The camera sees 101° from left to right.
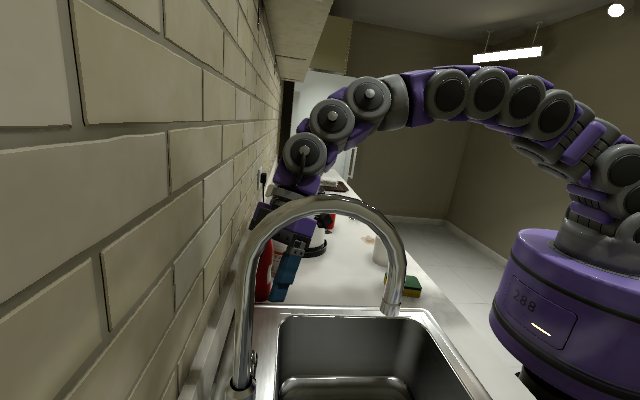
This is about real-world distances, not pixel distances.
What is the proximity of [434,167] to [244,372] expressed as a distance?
12.967 feet

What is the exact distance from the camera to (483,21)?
2.774m

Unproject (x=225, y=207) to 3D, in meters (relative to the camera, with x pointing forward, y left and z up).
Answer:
(0.514, 0.182, -0.014)

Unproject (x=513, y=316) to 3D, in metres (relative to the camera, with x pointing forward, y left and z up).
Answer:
(0.635, -0.461, -0.278)

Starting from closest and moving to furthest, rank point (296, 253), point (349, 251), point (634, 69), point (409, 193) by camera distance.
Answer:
point (296, 253)
point (349, 251)
point (634, 69)
point (409, 193)

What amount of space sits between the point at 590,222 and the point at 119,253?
2.688ft

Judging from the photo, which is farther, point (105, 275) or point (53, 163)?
point (105, 275)

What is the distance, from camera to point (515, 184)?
2.909 m

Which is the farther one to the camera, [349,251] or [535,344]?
[349,251]

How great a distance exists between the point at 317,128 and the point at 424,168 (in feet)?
12.263

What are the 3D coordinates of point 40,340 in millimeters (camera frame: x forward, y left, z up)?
(127, 133, -67)

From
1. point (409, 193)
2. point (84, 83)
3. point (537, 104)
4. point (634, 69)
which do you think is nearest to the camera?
point (84, 83)

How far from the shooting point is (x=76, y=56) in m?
0.135

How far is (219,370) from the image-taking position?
1.535 ft

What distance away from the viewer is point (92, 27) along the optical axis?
14.3 cm

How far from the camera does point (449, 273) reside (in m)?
2.686

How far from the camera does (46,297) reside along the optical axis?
0.128 metres

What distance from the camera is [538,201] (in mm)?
2631

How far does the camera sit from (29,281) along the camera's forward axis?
0.389ft

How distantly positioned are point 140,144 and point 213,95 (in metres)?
0.204

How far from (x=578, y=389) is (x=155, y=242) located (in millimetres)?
807

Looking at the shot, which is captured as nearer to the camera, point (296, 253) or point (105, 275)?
point (105, 275)

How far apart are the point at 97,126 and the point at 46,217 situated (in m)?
0.059
